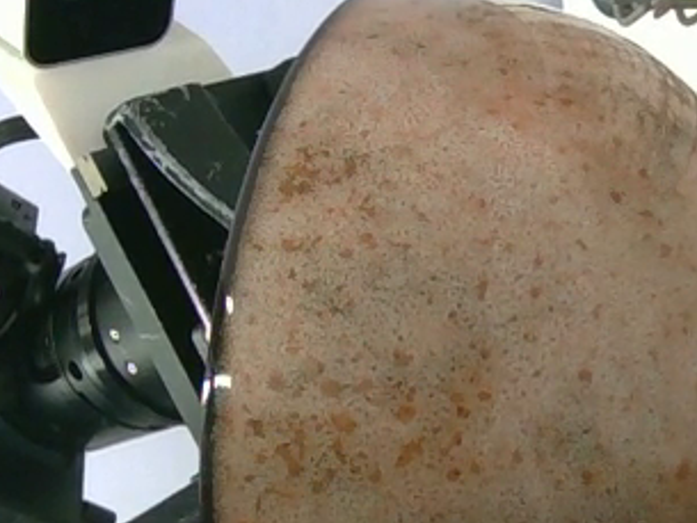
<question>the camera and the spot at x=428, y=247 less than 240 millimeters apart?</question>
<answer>Yep</answer>
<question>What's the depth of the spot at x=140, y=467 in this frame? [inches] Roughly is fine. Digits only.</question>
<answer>31</answer>
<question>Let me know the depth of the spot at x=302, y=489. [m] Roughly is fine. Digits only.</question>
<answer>0.11</answer>
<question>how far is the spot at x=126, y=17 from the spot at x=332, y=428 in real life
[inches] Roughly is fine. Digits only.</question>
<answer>7</answer>
